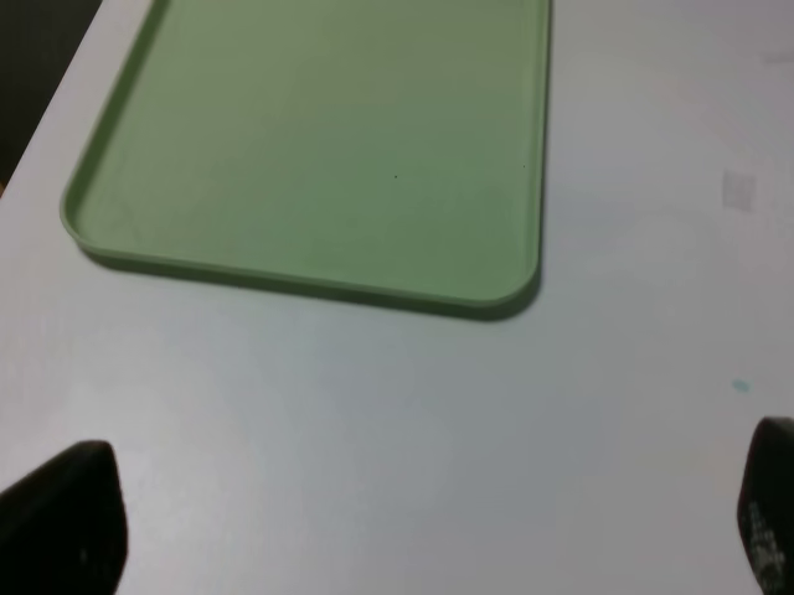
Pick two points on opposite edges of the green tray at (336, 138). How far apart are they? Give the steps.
True size ~ 26.9 cm
Opposite edges: (91, 139), (544, 160)
Size in the image = sqrt((544 - 91)**2 + (160 - 139)**2) = 453 px
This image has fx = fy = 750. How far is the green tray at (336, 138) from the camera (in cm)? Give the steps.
Distance = focal length * true size / size in the image = 750 * 26.9 / 453 = 44.5 cm
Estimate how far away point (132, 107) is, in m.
0.468
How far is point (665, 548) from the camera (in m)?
0.347
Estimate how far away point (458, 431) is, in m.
0.370
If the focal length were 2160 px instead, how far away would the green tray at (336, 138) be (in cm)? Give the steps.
Distance = focal length * true size / size in the image = 2160 * 26.9 / 453 = 128.3 cm
